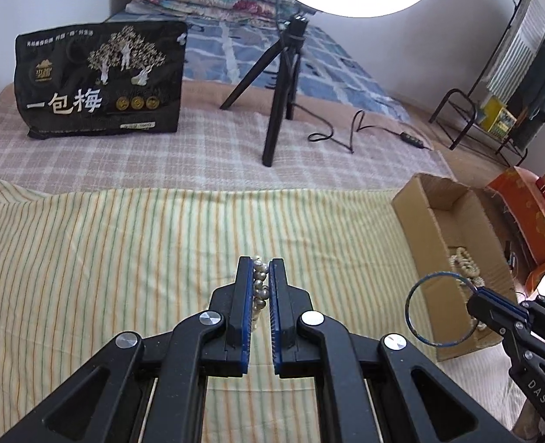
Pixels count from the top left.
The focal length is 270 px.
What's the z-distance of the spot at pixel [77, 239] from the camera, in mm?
206

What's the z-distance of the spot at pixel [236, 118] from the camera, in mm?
393

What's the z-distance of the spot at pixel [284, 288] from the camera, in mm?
98

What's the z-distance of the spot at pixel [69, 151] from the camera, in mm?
257

